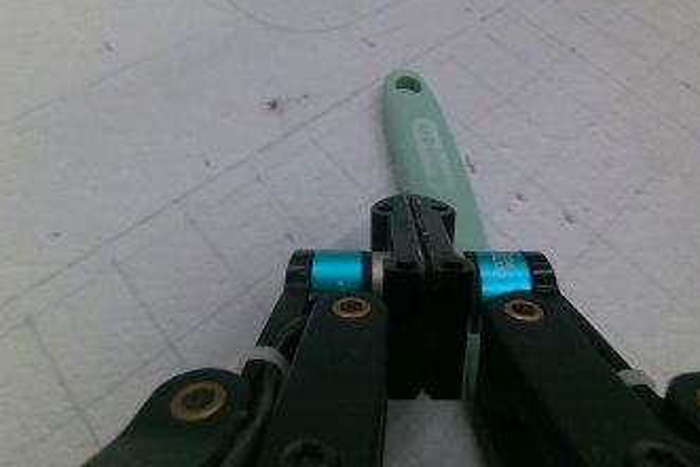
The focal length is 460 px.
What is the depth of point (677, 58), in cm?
16.8
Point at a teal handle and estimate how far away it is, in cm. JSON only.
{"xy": [430, 174], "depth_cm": 11.0}
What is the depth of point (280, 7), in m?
0.161
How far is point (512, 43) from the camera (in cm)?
16.3
